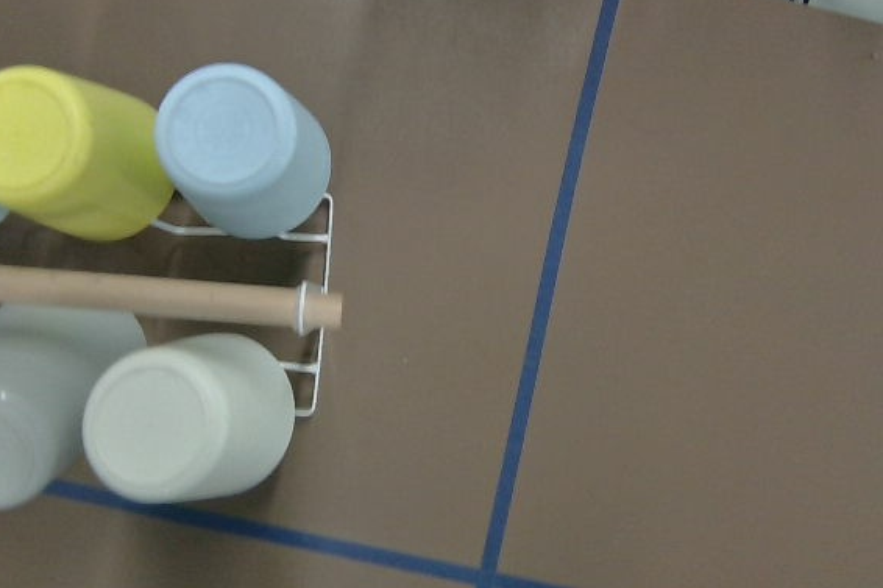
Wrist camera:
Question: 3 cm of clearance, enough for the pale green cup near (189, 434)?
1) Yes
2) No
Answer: 2

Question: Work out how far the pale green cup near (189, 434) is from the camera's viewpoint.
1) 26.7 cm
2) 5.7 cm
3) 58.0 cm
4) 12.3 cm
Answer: 1

